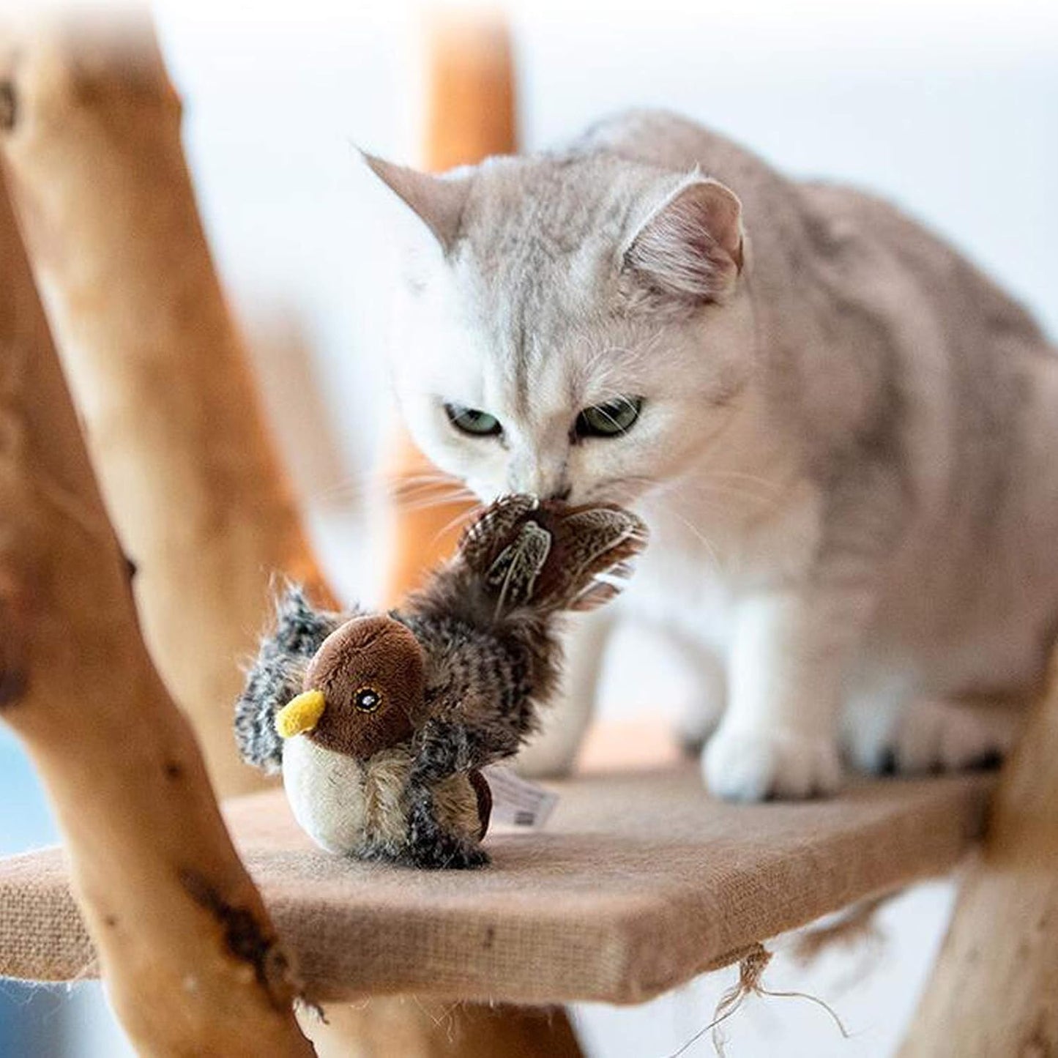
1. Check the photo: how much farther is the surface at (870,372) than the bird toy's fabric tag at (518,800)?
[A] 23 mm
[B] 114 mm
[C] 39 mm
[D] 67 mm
[B]
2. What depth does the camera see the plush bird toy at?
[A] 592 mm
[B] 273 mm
[A]
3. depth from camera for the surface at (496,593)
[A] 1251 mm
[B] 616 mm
[B]
